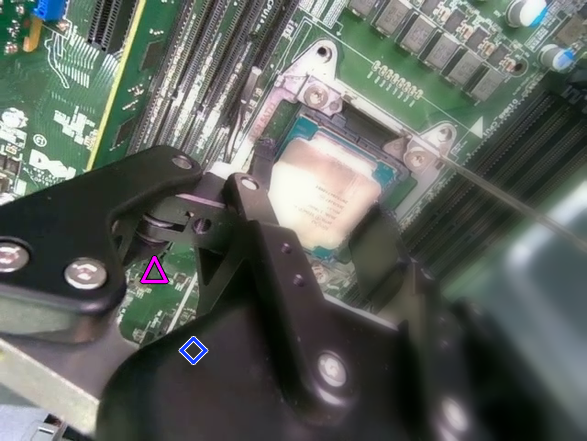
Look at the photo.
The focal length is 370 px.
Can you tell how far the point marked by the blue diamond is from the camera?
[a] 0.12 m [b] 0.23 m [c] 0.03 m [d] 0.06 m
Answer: [d] 0.06 m
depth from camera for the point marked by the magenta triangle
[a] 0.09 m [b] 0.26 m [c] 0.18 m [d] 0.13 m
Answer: [c] 0.18 m
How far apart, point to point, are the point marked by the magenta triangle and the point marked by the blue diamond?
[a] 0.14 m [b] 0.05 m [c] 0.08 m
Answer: [a] 0.14 m
